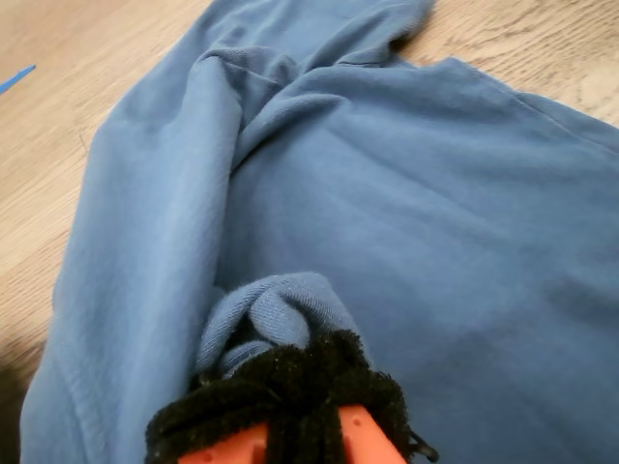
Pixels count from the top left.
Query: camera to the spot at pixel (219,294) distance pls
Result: 135 millimeters
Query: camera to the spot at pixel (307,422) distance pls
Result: 77 millimeters
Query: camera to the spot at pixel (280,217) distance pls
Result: 166 millimeters
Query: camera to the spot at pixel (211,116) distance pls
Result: 181 millimeters
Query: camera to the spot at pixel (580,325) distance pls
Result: 111 millimeters
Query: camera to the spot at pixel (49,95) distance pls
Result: 291 millimeters
